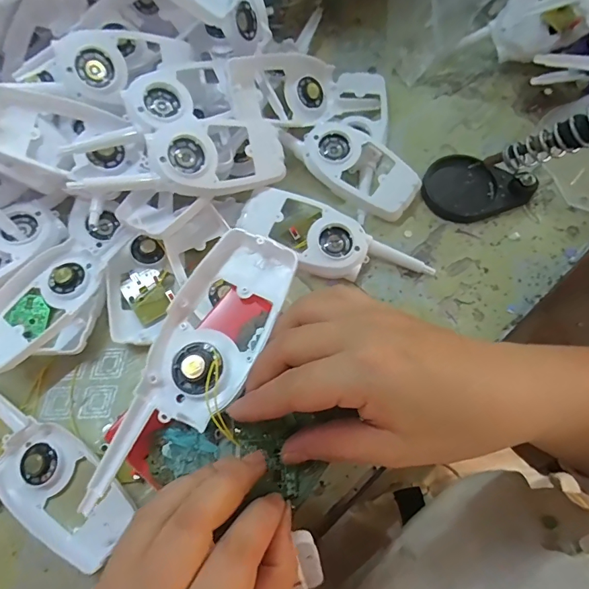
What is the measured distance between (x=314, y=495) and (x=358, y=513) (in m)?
0.094

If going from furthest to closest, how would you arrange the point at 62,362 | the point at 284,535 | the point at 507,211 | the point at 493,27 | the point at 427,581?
1. the point at 493,27
2. the point at 507,211
3. the point at 62,362
4. the point at 427,581
5. the point at 284,535

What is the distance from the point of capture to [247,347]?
0.238 metres

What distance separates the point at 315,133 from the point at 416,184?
10.1cm

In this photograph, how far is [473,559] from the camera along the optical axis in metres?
0.257

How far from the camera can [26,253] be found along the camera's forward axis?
1.094 ft

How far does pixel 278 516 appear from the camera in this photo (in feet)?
0.591

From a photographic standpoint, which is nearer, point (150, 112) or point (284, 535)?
point (284, 535)

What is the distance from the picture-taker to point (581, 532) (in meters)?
0.292

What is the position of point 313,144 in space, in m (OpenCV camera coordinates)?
(0.017, -0.133, 0.366)

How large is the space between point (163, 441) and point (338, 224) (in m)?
0.213

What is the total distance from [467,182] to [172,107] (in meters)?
0.265

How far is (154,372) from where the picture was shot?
0.227m

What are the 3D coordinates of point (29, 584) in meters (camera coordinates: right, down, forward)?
(-0.180, 0.197, 0.279)

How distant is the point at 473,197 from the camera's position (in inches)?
14.52

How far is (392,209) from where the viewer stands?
0.355m

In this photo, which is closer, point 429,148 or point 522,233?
point 522,233

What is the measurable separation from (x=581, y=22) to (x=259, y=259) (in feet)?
1.251

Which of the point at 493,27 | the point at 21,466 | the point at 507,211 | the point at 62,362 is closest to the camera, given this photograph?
the point at 21,466

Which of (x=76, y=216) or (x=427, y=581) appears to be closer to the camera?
(x=427, y=581)

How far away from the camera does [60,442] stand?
30.1 centimetres

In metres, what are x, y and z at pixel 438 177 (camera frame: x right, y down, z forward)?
(0.131, -0.107, 0.373)

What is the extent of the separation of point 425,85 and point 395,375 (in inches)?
14.74
